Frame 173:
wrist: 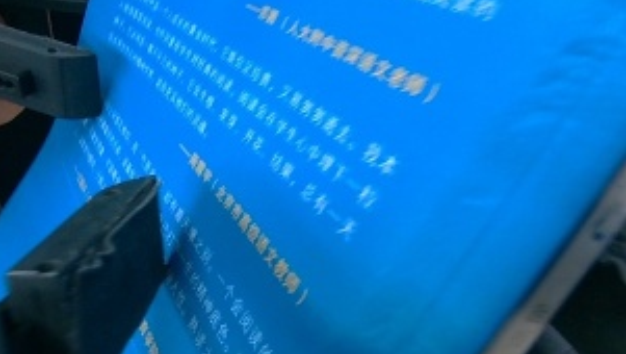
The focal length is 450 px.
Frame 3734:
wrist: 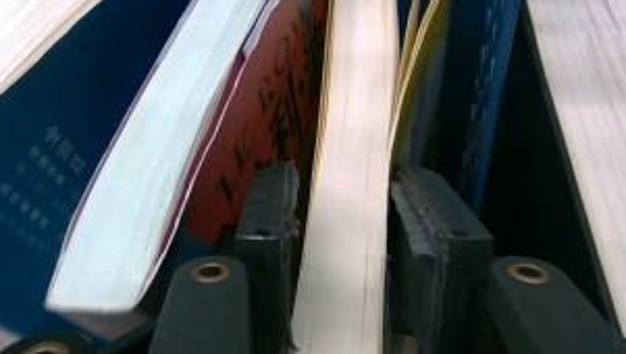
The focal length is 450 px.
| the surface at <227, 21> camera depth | 10.8cm |
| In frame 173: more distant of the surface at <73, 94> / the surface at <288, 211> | the surface at <73, 94> |
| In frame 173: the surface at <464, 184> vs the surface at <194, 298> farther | the surface at <194, 298> |
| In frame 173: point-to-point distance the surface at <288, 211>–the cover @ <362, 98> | 2.2cm |
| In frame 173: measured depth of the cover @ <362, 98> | 6.9cm |
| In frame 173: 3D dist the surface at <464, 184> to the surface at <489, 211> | 0.5cm |
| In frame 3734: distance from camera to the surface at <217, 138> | 9.3cm |
